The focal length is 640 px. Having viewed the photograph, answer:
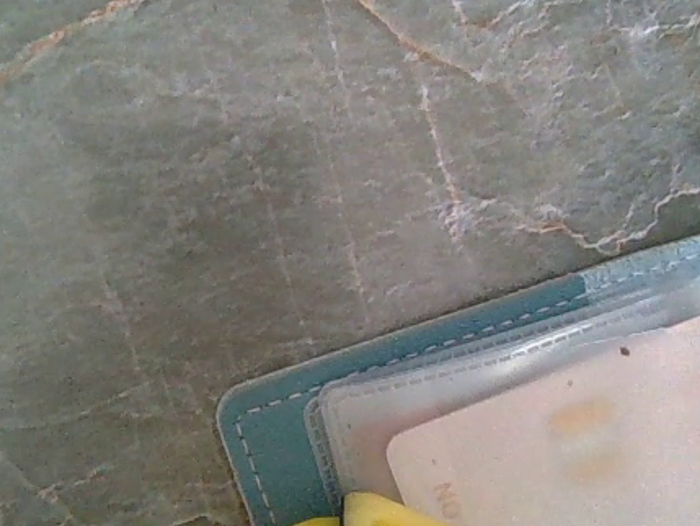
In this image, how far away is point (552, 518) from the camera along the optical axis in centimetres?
9.3

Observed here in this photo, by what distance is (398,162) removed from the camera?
0.306 feet

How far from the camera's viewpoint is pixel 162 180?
0.09 meters

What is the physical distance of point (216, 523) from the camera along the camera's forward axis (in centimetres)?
9.3

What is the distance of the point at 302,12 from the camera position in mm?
88

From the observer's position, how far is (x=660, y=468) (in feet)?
0.32

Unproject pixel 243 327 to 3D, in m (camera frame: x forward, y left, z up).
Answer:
(0.091, 0.015, -0.009)

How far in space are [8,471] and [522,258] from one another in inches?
3.16

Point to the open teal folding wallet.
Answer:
(265, 433)

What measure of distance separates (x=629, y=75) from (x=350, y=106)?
44 mm

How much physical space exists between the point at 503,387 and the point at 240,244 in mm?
43

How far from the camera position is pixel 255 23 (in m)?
0.09

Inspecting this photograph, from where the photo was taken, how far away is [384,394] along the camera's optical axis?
0.09m

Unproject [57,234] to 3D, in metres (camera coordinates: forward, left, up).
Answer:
(0.084, 0.039, 0.004)
